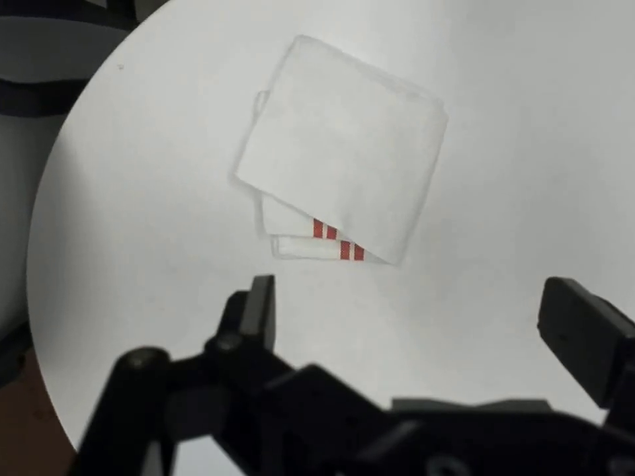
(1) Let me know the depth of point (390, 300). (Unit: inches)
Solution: 20.0 in
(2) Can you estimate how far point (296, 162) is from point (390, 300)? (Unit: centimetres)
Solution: 17.3 cm
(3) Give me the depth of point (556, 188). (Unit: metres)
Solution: 0.439 m
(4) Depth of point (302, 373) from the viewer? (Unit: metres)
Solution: 0.098 m
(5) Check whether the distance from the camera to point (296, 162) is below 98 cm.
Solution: Yes
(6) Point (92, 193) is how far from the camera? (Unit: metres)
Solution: 0.544 m
